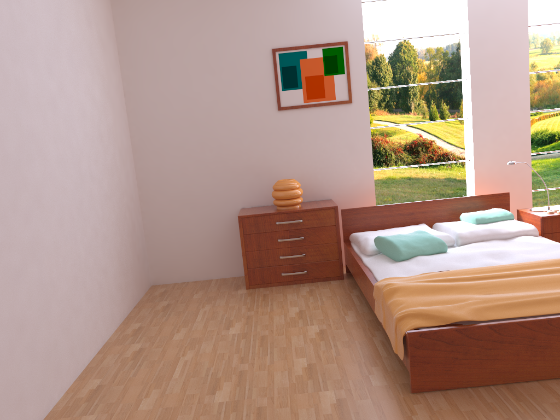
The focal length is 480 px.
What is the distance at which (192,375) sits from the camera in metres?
2.61

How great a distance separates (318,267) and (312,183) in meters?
0.77

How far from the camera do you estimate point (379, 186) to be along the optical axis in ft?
21.1

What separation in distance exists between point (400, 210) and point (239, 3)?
7.23ft

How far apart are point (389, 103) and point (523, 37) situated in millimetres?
2224

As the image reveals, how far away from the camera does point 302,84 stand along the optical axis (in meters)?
4.17

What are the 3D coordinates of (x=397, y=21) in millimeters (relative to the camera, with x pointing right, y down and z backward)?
(1485, -2380, -6110)

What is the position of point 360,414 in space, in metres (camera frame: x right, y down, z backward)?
(0.35, 0.89, -2.10)

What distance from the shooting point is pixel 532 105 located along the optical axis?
19.8 feet

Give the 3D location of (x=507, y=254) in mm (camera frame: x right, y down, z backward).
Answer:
(1484, 290, -3161)

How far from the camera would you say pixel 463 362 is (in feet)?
7.22

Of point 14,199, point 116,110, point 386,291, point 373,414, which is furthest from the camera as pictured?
point 116,110

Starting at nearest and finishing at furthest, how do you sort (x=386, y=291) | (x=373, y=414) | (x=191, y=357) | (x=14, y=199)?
(x=373, y=414), (x=14, y=199), (x=386, y=291), (x=191, y=357)

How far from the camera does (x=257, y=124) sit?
4216 millimetres

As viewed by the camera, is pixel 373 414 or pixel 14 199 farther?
pixel 14 199

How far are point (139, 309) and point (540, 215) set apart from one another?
316cm

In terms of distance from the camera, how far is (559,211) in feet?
12.2

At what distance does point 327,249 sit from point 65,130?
2138 millimetres

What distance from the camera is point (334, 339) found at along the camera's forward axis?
9.46 ft

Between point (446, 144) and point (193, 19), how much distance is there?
12.2 ft

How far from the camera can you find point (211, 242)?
4362 millimetres

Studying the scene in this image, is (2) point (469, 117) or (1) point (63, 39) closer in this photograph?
(1) point (63, 39)

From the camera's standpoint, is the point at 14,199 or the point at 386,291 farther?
the point at 386,291
